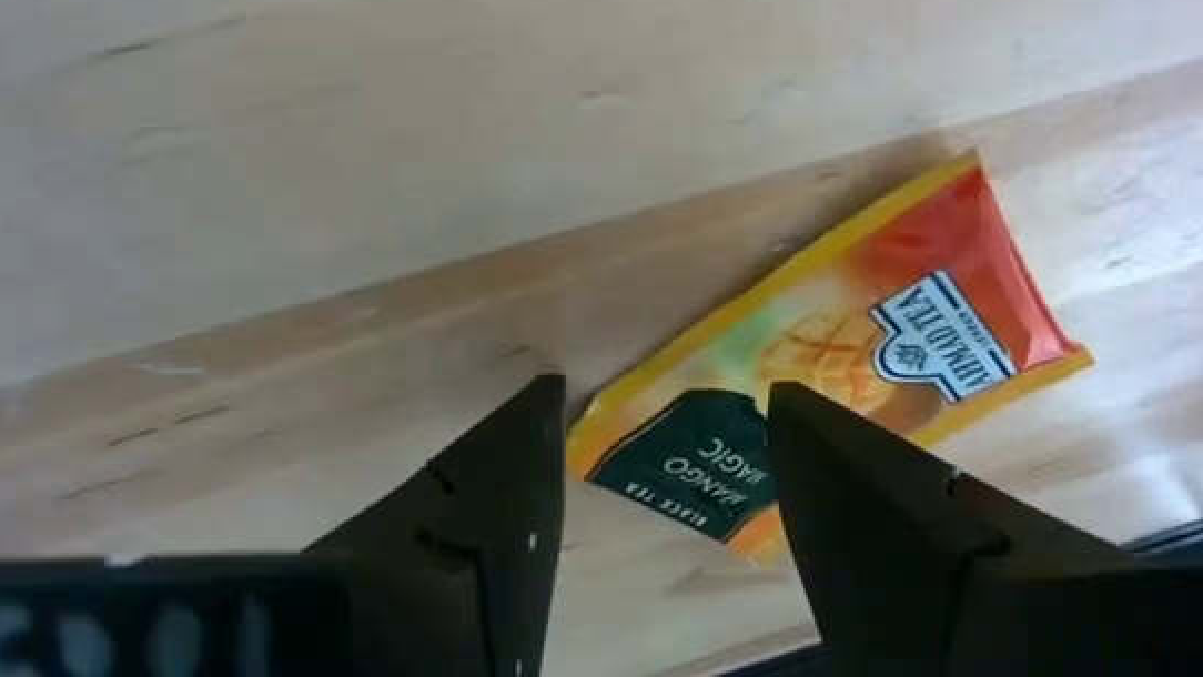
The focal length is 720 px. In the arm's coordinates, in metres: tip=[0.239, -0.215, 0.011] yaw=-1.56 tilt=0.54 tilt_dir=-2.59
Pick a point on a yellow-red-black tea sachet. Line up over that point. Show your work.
Yellow-red-black tea sachet: pixel (846, 358)
Where the gripper would land: (662, 383)
Error right in the image ≈ 0.029 m
Error up in the image ≈ 0.002 m
Image right, in the arm's axes = (cos(yaw), sin(yaw)) = (cos(-1.56), sin(-1.56)) = (0.011, -1.000)
Image up, in the arm's axes = (-sin(yaw), cos(yaw)) = (1.000, 0.011)
Move = error right × image right + error up × image up = 0.029 × (0.011, -1.000) + 0.002 × (1.000, 0.011) = (0.002, -0.029) m
Target = tip + move = (0.239, -0.215) + (0.002, -0.029) = (0.241, -0.244) m
Distance to move = √(0.002² + (-0.029)²) = 0.029 m
Lined up to begin with (within 0.02 m)? 0.029 ≥ 0.02, so no
